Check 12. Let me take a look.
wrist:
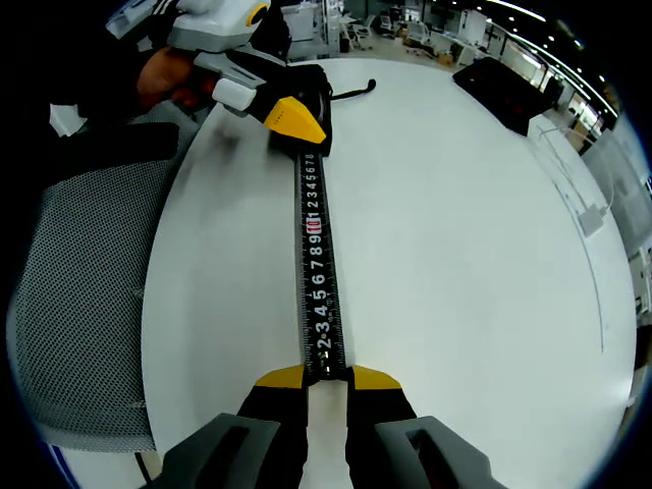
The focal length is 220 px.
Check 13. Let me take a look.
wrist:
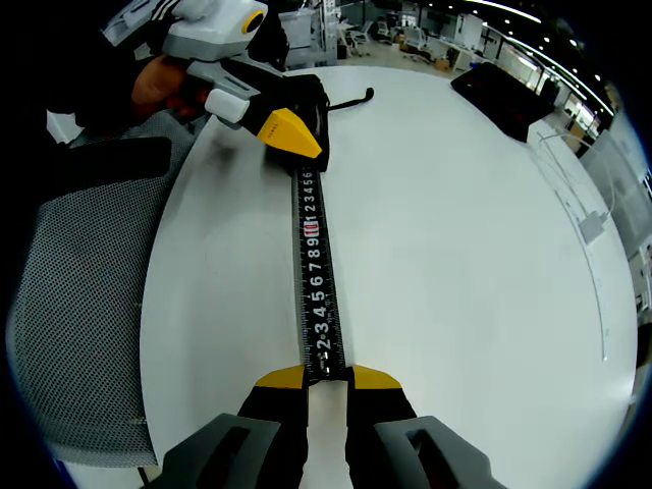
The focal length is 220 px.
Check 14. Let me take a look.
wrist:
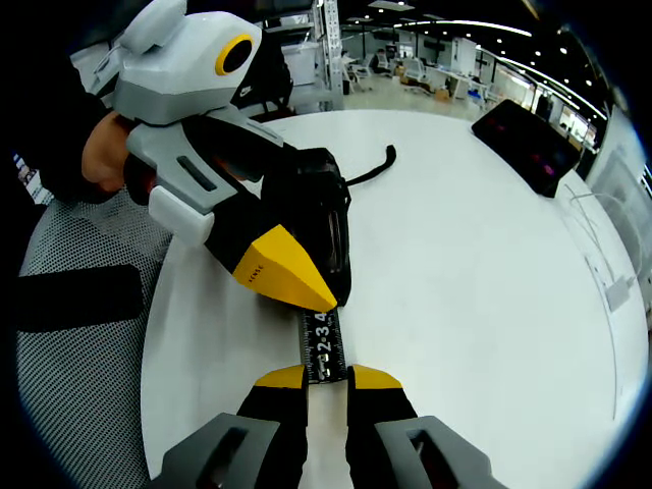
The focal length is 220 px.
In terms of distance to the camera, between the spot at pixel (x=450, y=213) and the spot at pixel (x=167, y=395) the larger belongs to the spot at pixel (x=450, y=213).
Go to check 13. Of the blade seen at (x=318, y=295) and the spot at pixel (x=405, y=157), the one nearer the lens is the blade seen at (x=318, y=295).
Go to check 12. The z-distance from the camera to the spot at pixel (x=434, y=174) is 0.184 m.
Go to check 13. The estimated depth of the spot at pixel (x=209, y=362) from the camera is 0.128 m.
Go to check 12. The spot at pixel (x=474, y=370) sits 0.117 m from the camera.
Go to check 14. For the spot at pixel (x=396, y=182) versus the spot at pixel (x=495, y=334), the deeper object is the spot at pixel (x=396, y=182).
